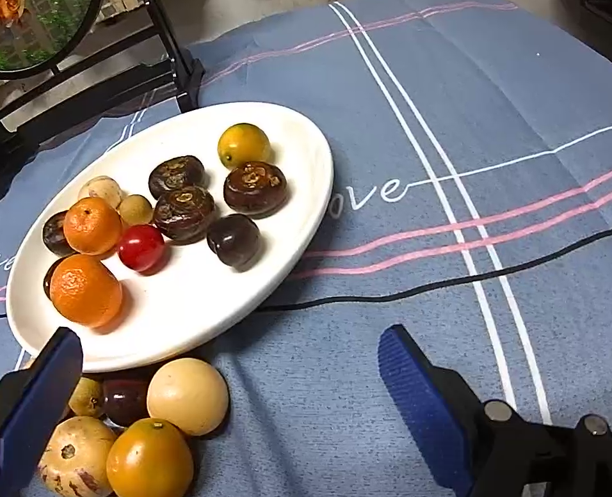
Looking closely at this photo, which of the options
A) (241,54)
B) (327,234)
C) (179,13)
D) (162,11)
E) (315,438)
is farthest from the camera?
(179,13)

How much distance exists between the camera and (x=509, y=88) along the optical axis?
0.864 ft

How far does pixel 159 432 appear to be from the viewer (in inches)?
5.55

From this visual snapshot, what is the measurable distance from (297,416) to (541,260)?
0.443 feet

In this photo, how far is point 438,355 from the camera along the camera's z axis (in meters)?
0.160

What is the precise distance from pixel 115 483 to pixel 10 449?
3.71 inches

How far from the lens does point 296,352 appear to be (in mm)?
184

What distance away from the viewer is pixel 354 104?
1.005 ft

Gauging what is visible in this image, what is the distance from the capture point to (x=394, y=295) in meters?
0.187

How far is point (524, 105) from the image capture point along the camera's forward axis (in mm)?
246

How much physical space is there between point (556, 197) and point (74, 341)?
0.233 meters

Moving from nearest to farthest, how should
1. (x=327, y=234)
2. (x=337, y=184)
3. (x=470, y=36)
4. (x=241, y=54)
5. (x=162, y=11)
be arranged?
(x=327, y=234) → (x=337, y=184) → (x=470, y=36) → (x=162, y=11) → (x=241, y=54)

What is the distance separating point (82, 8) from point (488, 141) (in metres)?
0.478

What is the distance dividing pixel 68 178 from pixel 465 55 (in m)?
0.437

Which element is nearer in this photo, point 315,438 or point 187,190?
point 315,438

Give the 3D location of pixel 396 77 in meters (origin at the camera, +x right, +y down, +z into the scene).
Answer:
(0.084, -0.146, 0.315)

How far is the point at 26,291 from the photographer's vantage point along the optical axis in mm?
237

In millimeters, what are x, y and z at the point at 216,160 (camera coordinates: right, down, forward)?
(-72, -72, 309)

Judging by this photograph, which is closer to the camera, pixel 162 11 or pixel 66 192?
pixel 66 192

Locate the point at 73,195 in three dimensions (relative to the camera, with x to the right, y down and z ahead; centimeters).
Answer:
(-21.0, -4.7, 31.0)

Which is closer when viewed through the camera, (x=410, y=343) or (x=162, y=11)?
(x=410, y=343)

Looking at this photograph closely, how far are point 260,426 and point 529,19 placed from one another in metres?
0.474

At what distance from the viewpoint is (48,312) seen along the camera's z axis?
233 millimetres
